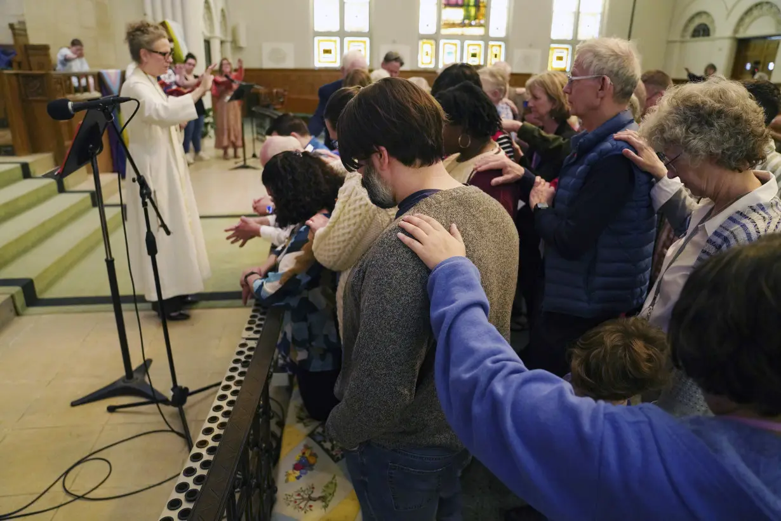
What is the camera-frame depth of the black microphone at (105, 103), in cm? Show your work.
Opposite edges: (47, 104), (133, 99)
Physical span parallel to the image plane ~ 33.1 cm
Apparent span = sqrt((133 - 47)**2 + (104 - 99)**2) = 86 px
Focal length ~ 530 px
Distance = focal length * physical span / apparent span = 530 * 33.1 / 86 = 204.0 cm
